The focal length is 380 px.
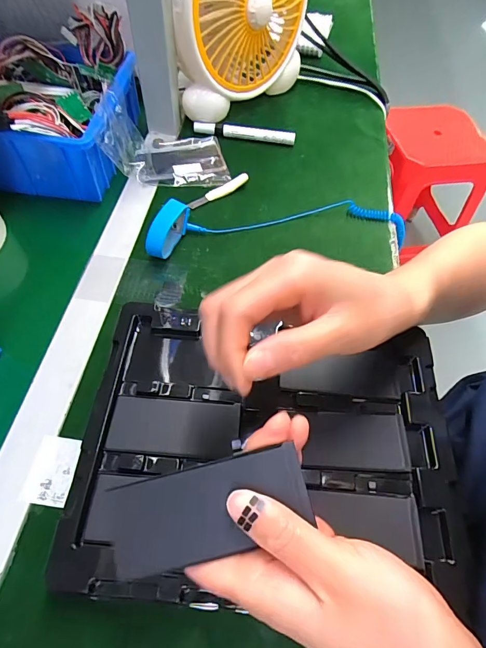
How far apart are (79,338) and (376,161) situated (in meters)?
0.446

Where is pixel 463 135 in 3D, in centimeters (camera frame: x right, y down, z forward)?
(62.1, -53.0, 106.9)

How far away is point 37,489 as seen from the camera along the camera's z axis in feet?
0.965

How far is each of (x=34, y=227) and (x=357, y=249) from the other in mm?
387

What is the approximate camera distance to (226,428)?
293mm

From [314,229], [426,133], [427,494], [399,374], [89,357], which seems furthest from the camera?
[426,133]

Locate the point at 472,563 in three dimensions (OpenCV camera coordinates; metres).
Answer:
(0.149, 0.155, 0.247)

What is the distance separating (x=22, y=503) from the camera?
288 millimetres

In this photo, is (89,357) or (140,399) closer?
(140,399)

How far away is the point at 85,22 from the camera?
44.7 cm

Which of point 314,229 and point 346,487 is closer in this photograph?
point 346,487

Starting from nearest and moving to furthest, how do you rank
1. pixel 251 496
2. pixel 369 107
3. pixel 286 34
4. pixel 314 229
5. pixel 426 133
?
pixel 251 496 < pixel 314 229 < pixel 286 34 < pixel 369 107 < pixel 426 133

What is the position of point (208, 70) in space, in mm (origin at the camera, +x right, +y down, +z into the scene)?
(-44, -327, 491)

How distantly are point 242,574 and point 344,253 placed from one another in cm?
35.1

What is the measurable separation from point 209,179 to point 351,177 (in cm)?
19.3

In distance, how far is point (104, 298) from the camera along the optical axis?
388mm

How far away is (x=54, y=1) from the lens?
1.492 feet

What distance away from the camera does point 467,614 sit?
0.766 feet

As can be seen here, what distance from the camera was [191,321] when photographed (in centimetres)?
34.0

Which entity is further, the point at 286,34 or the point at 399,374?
the point at 286,34

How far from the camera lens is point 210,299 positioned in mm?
217

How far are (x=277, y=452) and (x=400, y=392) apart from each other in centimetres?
16.5

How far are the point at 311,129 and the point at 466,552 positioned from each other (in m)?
0.528
